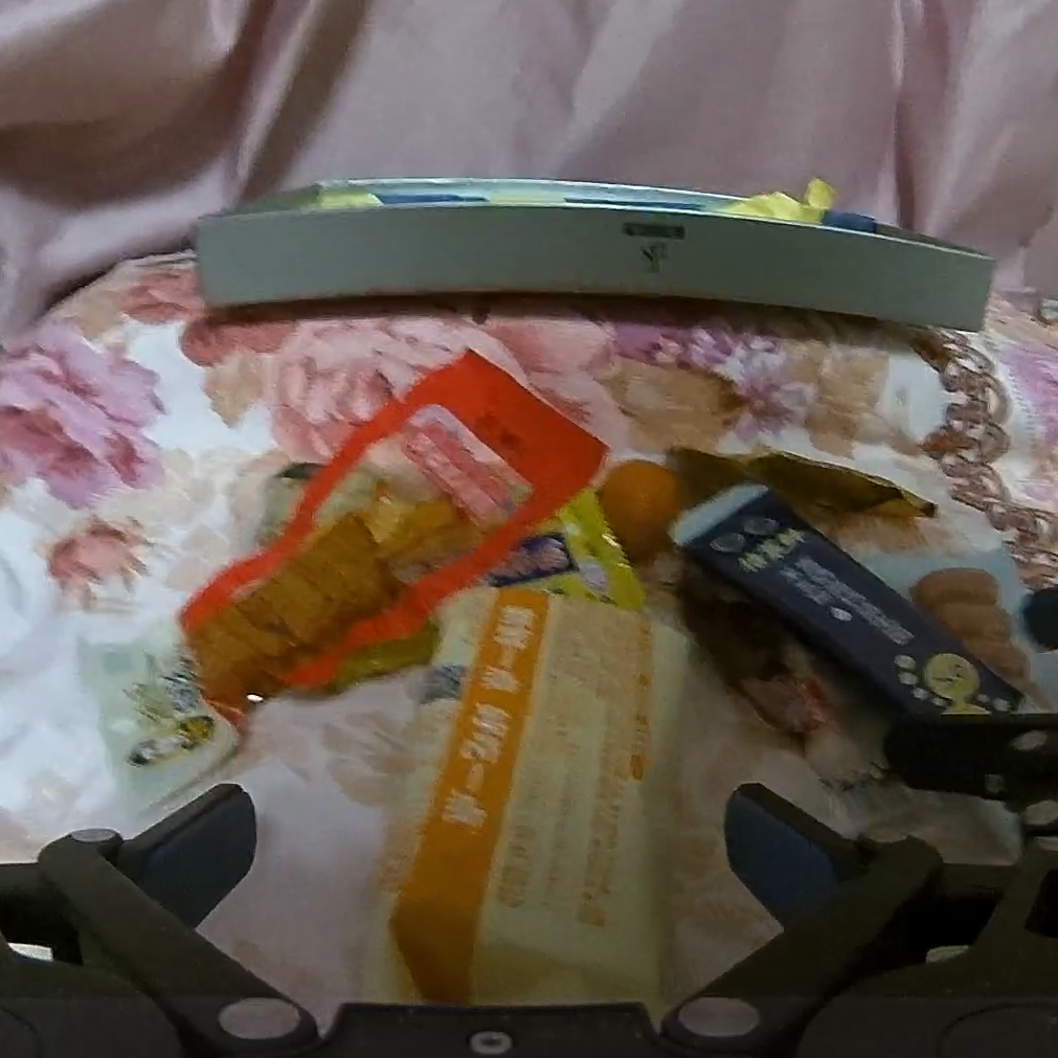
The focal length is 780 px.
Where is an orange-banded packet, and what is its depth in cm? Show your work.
Position in the image: (473, 462)
Opposite edges: (207, 695), (537, 398)
Size in pixels = √((537 − 207)² + (695 − 398)²) = 444 px
Physical size ≈ 12.5 cm
Depth = focal length × physical size / size in pixels = 780 × 12.5 / 444 = 22.0 cm
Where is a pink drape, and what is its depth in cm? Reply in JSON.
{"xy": [118, 61], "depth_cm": 31.1}
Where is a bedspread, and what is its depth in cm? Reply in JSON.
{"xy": [84, 476], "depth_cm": 28.7}
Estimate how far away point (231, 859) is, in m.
0.126
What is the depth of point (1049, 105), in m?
0.484
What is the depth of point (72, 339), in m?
0.298
